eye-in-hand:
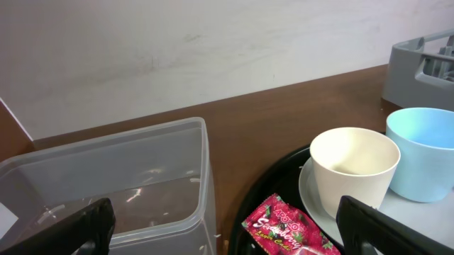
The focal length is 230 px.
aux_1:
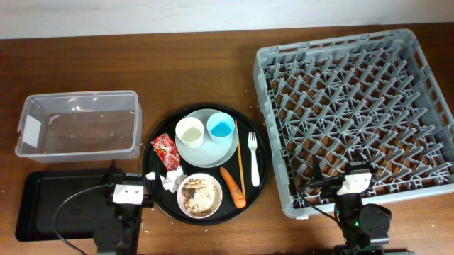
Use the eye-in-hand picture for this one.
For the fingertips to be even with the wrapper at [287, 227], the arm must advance 106 millimeters.
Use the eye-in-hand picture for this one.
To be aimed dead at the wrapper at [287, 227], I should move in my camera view down.
